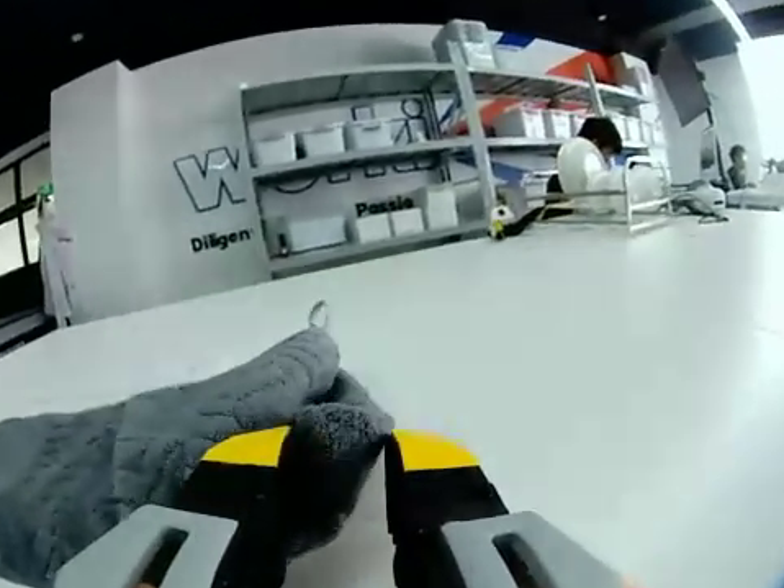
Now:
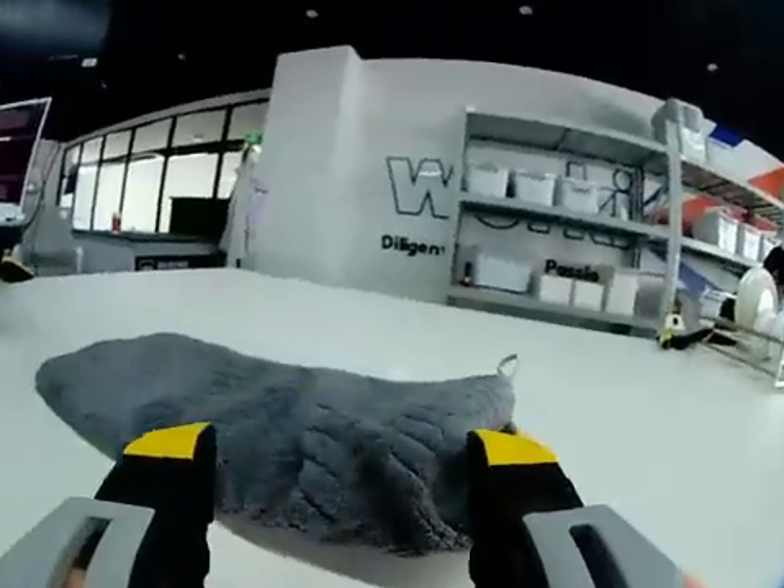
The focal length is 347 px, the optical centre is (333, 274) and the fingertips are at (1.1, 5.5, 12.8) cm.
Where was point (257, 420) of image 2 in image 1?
[80, 477]
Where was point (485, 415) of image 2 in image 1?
[294, 380]
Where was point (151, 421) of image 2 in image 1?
out of view
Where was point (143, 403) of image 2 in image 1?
out of view
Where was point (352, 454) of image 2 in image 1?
[158, 479]
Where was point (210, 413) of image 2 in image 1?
[38, 489]
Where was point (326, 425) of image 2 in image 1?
[124, 457]
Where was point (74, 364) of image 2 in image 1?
out of view
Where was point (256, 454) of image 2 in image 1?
[82, 514]
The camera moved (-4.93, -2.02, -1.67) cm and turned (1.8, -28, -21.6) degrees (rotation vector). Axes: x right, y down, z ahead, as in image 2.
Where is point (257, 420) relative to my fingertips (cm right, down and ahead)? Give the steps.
Same point in image 1: (80, 477)
Lens distortion: too large to triangulate
Depth by eye ~ 19.8 cm
Right of the camera ~ -4.7 cm
Down from the camera ~ 9.0 cm
Offset = (right, down, depth) - fingertips = (-4.7, 9.0, 19.8) - (1.1, 5.5, 12.8) = (-5.8, 3.5, 7.0) cm
Between the fingers? no
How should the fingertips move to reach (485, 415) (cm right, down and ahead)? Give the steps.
Same point in image 1: (294, 380)
Lens distortion: too large to triangulate
Depth by eye ~ 18.3 cm
Right of the camera ~ 9.1 cm
Down from the camera ~ 8.5 cm
Offset = (right, down, depth) - fingertips = (9.1, 8.5, 18.3) - (1.1, 5.5, 12.8) = (8.0, 3.0, 5.5) cm
Between the fingers? no
